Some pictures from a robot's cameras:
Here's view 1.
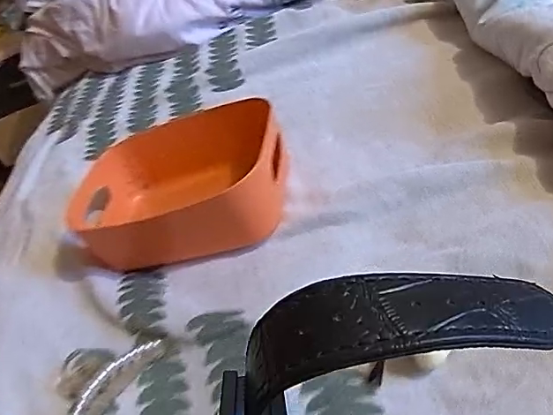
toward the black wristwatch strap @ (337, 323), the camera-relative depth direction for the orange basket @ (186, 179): closer
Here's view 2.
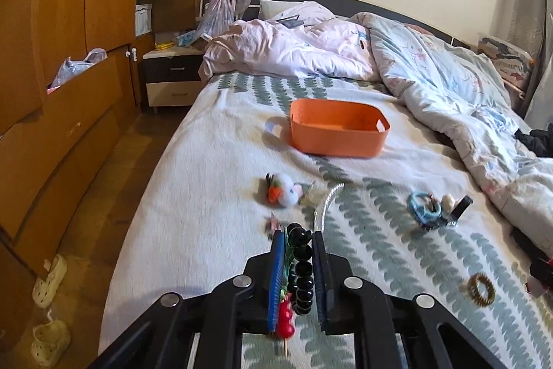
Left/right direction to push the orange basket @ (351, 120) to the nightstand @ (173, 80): left.
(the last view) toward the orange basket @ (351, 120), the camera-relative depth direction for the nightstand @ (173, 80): closer
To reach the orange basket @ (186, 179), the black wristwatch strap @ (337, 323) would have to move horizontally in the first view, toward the left.
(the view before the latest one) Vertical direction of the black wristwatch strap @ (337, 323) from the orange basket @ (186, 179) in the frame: down
